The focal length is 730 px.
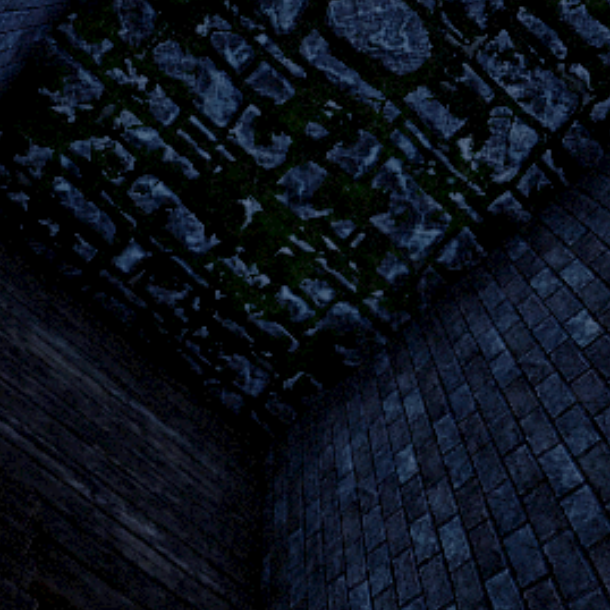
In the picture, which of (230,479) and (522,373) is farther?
(230,479)

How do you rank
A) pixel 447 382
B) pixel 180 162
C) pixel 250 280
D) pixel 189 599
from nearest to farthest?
pixel 189 599 → pixel 447 382 → pixel 180 162 → pixel 250 280

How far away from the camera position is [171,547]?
5152 millimetres

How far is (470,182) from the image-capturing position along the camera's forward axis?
6324 millimetres

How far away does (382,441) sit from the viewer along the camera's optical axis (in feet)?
19.0

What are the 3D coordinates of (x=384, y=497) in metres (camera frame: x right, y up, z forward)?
(0.53, -1.36, 5.27)

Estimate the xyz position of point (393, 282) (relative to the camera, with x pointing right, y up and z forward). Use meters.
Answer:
(0.75, 0.20, 6.67)

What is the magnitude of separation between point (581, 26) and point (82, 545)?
5.23 metres

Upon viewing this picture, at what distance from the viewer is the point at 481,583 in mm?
4088

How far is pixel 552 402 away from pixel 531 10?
3.05 m

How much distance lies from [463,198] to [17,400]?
3.98m

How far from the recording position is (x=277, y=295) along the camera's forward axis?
6696 mm

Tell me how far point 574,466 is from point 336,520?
1.95 metres

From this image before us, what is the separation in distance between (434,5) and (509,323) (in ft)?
8.14

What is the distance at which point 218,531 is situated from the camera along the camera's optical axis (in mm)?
5725

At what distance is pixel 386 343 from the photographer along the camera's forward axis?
690 cm

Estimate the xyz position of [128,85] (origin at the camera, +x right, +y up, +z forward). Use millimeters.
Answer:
(-1489, 1828, 5868)

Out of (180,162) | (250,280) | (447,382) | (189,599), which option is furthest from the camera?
(250,280)

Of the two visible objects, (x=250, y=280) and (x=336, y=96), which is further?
(x=250, y=280)

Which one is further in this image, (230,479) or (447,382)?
(230,479)

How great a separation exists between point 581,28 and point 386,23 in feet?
4.79

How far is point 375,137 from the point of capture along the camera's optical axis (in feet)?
20.1

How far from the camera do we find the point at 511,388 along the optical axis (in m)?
5.06
